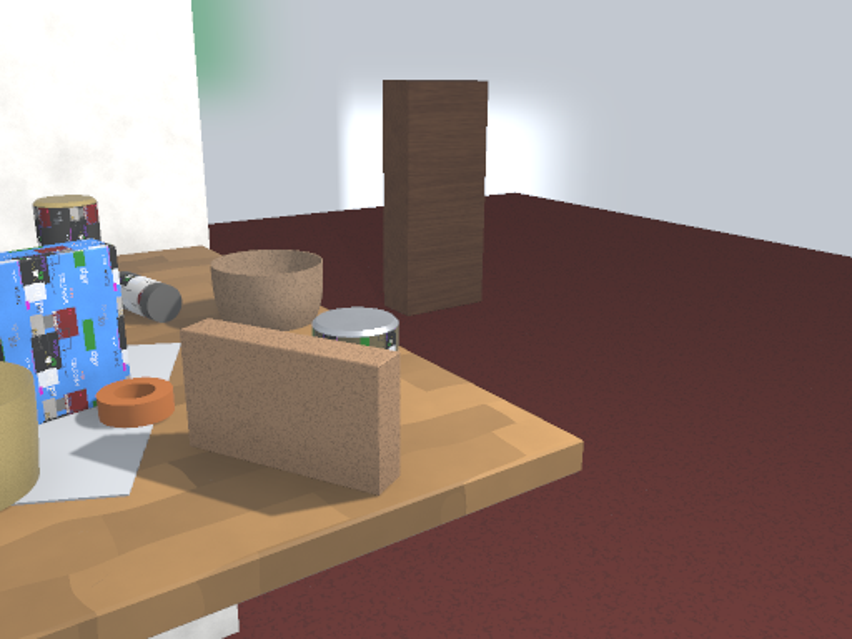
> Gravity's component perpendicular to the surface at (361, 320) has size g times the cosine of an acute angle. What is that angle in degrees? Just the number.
0
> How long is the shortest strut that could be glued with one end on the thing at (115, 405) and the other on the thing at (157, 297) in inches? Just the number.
8.1
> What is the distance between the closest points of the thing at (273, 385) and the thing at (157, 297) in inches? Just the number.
11.4
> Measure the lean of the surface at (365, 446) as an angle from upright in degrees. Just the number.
0
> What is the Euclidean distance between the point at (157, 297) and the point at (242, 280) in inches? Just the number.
4.4
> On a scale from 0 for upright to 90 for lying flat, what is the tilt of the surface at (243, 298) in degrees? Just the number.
4
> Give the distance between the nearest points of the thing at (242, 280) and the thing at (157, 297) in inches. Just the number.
1.5
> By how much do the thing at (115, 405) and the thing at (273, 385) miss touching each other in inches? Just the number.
1.9
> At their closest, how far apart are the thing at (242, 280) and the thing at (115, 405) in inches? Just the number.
6.9
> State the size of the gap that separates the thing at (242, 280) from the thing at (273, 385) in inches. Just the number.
8.9
